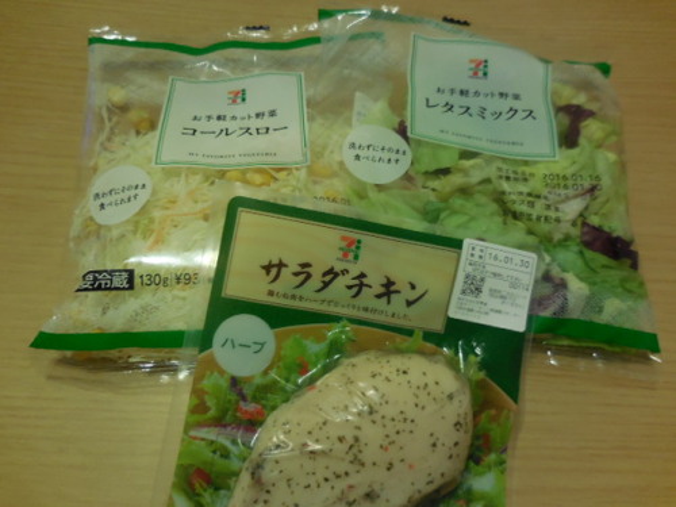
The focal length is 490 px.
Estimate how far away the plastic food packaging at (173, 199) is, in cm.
25.6
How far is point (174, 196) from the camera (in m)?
0.233
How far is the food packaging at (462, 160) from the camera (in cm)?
25.1
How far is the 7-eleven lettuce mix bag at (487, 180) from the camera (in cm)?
25.1
